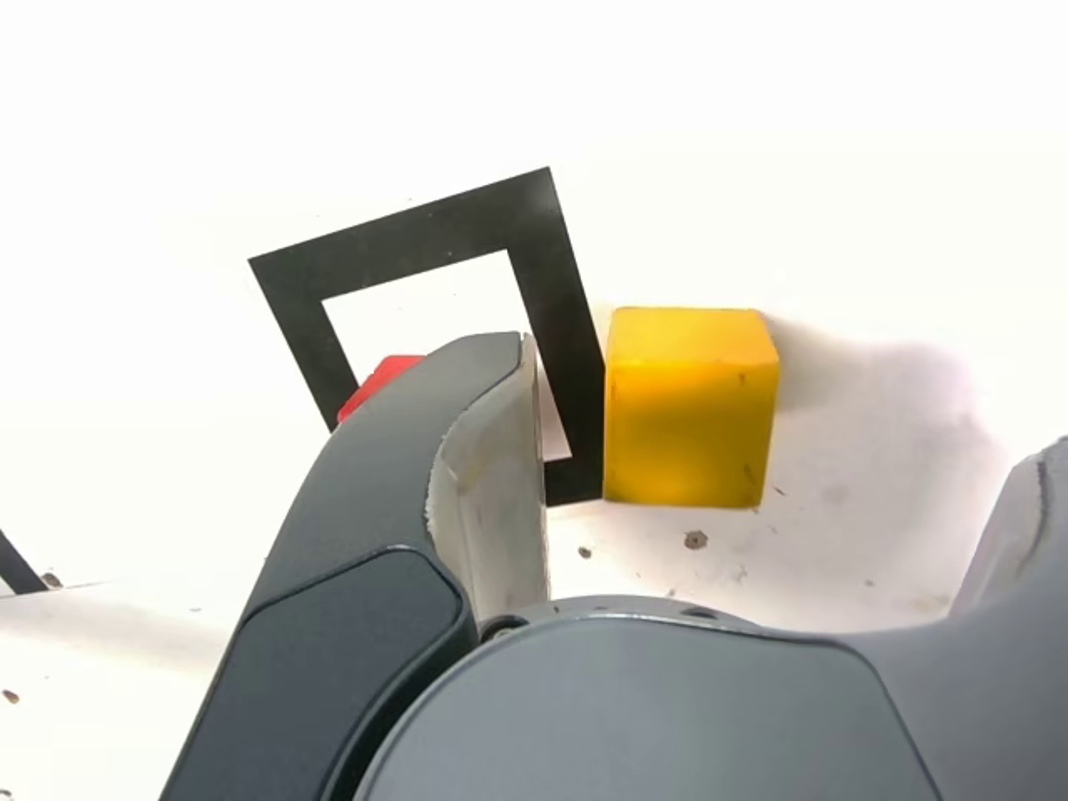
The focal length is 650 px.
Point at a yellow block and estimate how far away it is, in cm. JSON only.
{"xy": [691, 384], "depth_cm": 15.1}
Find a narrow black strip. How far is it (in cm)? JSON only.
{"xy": [24, 576], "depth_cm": 28.6}
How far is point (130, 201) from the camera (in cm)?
19.6
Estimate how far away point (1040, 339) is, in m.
0.172
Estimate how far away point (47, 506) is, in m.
0.263
